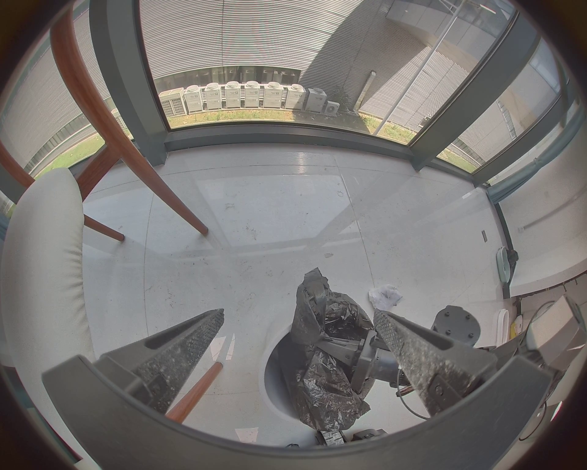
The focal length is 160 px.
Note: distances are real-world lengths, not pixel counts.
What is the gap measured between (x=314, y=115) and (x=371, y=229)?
57.0 centimetres

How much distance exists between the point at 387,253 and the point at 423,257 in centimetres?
25.5

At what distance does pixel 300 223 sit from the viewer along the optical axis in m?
0.554

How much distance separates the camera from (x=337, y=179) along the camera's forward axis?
0.654m

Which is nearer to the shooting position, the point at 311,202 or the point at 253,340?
the point at 253,340

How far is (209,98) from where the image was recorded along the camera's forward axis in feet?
1.481

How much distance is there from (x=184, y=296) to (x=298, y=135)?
74.3cm

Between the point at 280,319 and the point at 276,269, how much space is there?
15.4cm

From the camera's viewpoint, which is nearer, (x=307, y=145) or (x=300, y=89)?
(x=300, y=89)

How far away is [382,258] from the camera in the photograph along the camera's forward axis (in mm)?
588

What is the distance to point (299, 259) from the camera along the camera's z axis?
0.516 meters

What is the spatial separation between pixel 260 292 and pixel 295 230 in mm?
231

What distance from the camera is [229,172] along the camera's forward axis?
558 mm

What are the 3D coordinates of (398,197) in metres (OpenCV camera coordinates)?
(0.543, -0.195, 0.719)

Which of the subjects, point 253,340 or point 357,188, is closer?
point 253,340

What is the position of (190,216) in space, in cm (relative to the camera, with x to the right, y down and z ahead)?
(-25.0, -4.6, 35.0)

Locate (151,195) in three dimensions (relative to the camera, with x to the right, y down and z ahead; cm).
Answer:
(-53.5, -14.9, 47.0)

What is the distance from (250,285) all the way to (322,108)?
77.2 centimetres

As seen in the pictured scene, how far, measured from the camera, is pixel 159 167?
50.4cm

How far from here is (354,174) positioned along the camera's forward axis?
69.0 cm

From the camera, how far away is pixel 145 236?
426mm
